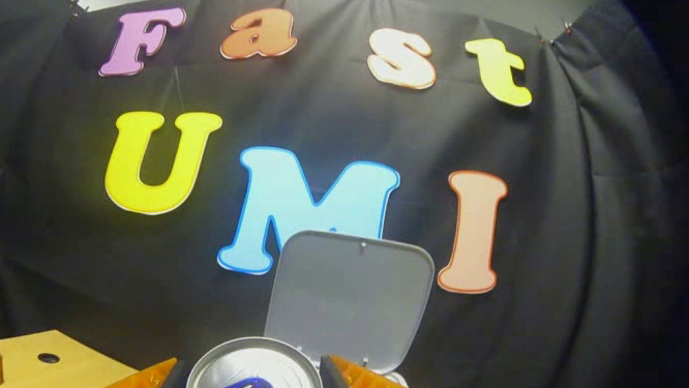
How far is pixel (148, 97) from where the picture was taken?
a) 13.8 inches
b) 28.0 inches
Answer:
b
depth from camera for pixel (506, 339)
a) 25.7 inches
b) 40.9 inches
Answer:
a
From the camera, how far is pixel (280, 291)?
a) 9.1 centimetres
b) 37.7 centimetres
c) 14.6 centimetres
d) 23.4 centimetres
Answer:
b
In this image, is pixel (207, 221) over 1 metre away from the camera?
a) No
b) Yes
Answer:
a
